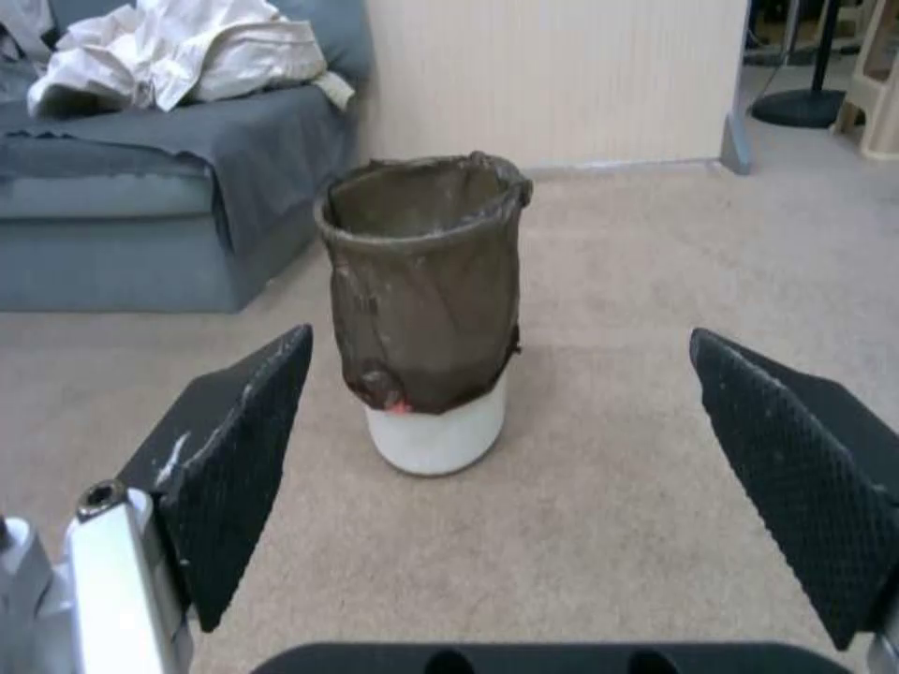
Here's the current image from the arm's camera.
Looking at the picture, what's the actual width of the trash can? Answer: 210 millimetres
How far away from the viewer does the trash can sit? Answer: 486 millimetres
